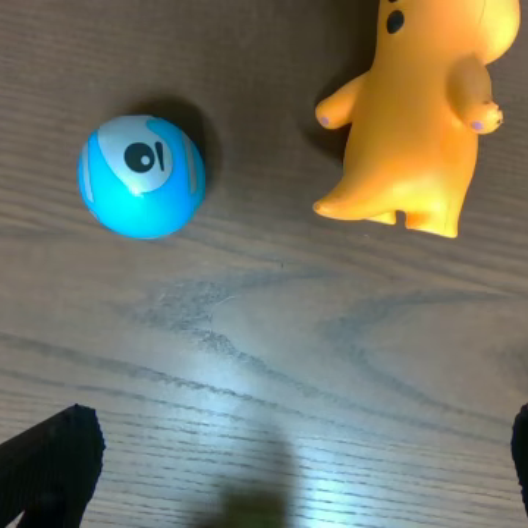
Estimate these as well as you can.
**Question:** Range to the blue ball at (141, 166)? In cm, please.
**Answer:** 20.5 cm.

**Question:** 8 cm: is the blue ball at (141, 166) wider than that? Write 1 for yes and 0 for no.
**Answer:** 0

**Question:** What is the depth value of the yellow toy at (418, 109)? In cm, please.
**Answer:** 20.6 cm.

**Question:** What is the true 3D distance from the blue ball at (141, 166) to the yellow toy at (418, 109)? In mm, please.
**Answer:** 122 mm.

